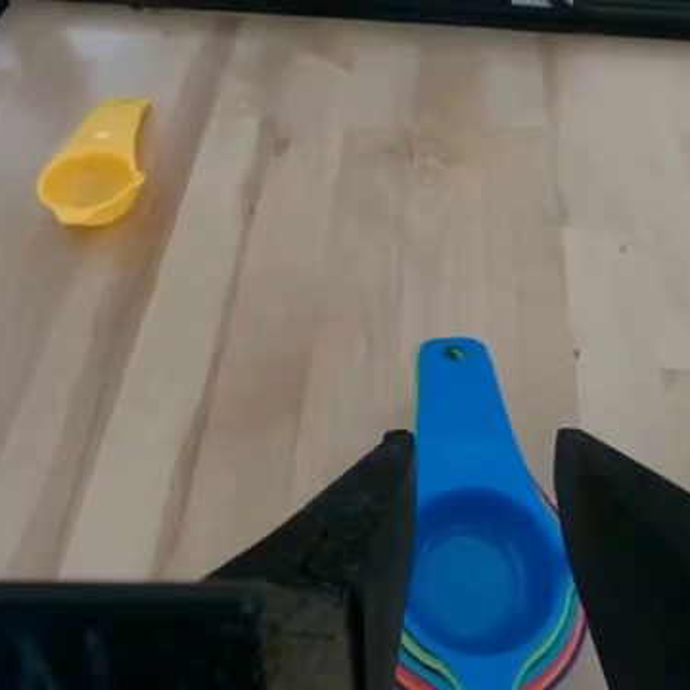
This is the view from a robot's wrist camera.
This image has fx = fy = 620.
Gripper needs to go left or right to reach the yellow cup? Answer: left
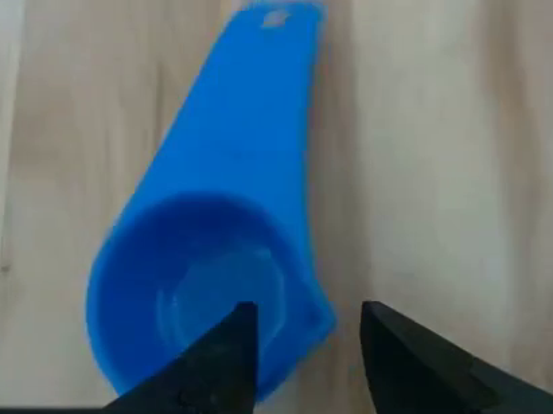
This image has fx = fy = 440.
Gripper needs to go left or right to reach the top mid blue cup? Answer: left
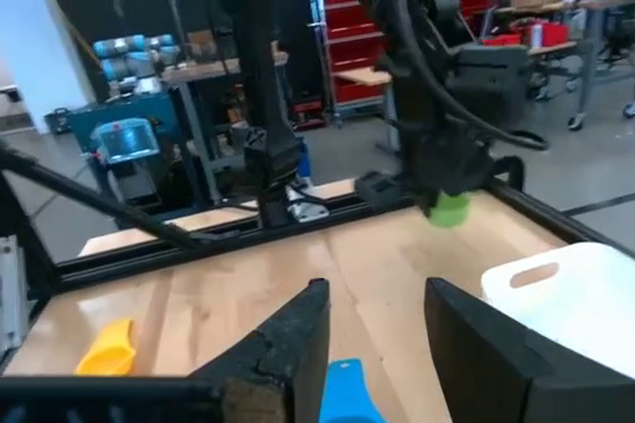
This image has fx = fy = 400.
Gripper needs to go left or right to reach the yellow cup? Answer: left
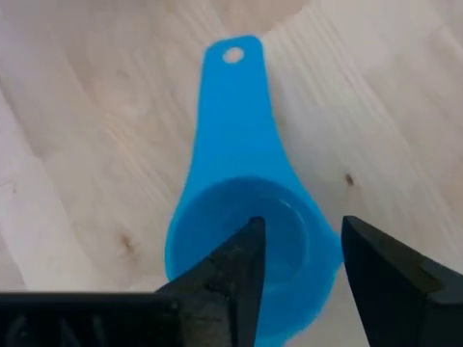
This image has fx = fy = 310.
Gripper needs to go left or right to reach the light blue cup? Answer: left
